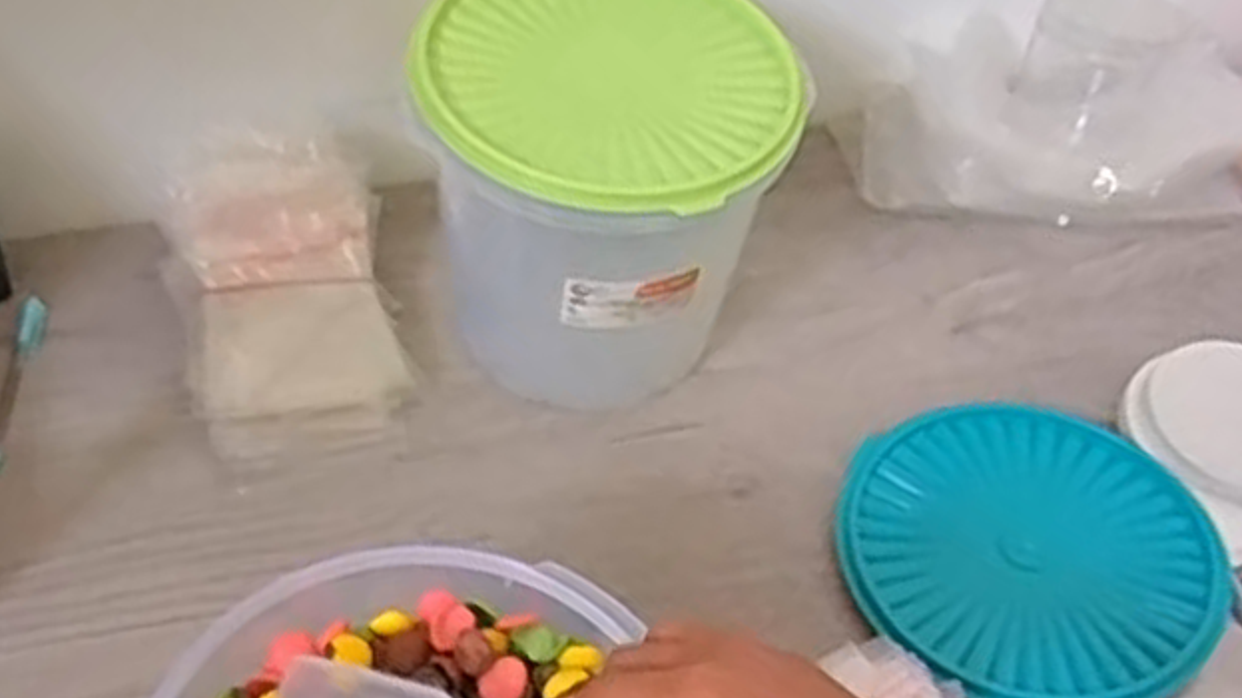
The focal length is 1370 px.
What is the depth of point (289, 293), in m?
0.812
